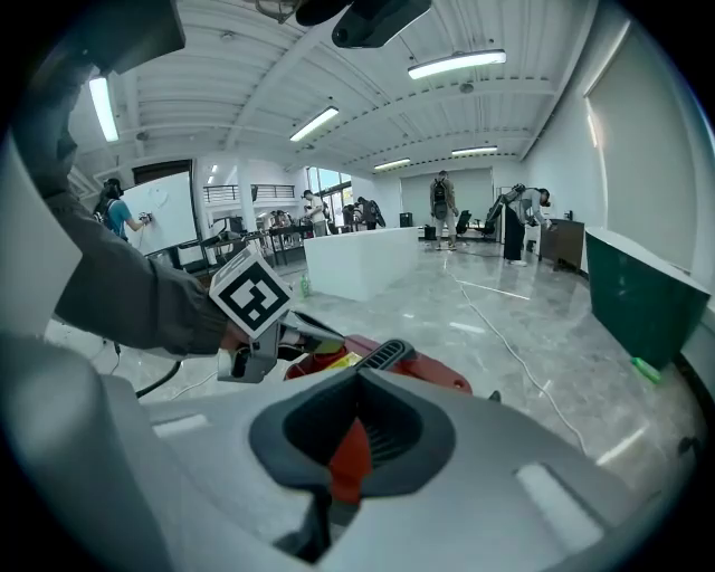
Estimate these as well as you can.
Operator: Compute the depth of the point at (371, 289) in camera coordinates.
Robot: 149 cm
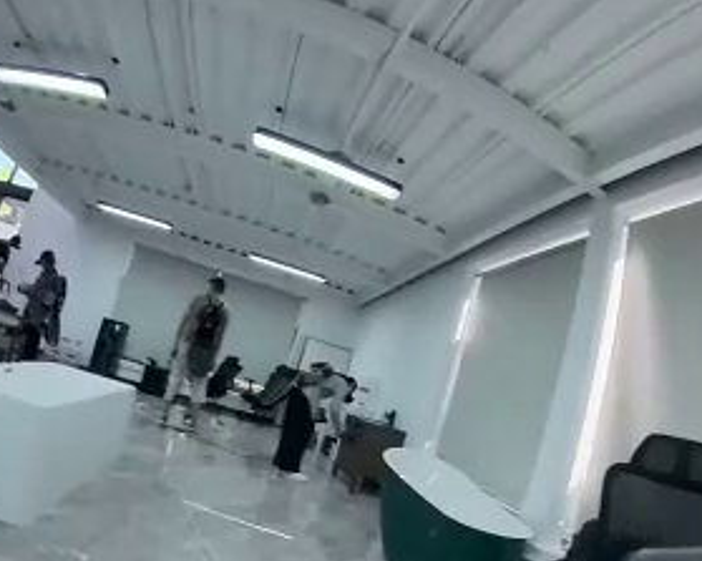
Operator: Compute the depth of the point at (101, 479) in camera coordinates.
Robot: 203 cm
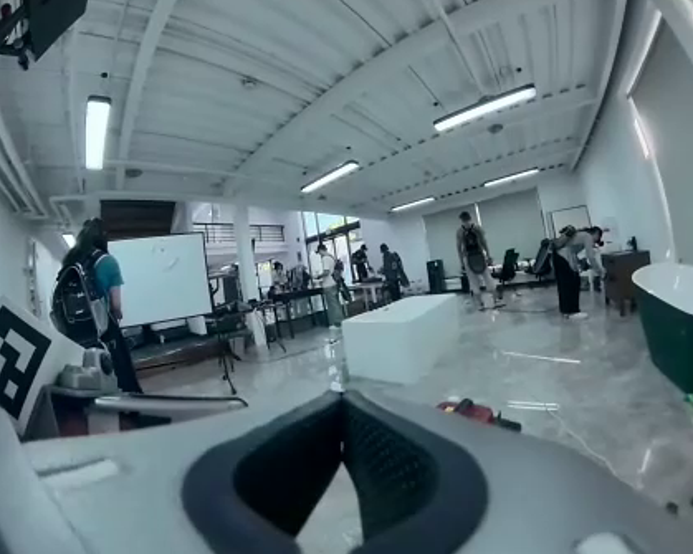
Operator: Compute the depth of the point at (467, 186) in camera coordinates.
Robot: 468 cm
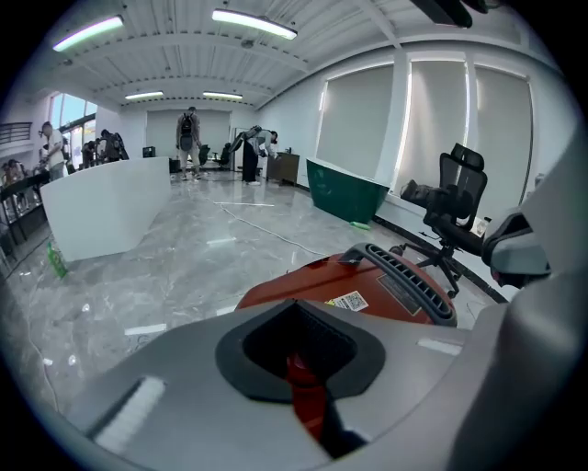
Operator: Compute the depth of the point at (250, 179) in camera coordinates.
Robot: 274 cm
